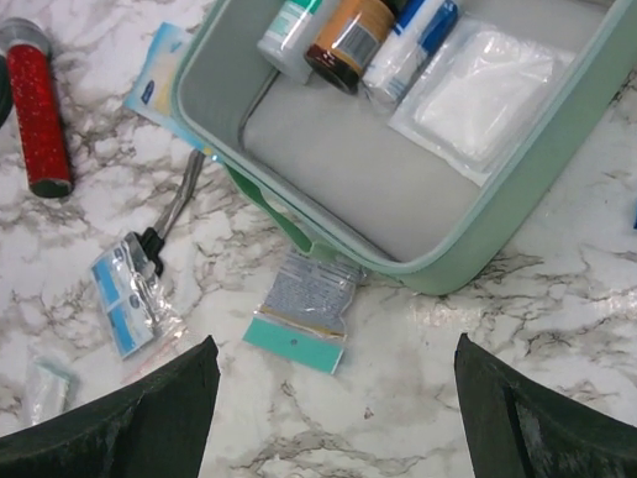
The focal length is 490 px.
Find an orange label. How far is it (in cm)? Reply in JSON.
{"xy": [358, 27], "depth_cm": 33.5}
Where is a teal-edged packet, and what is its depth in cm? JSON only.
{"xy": [298, 324], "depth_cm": 35.5}
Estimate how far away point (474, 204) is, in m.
0.245
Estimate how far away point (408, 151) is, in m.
0.347
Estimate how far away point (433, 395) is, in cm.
32.0
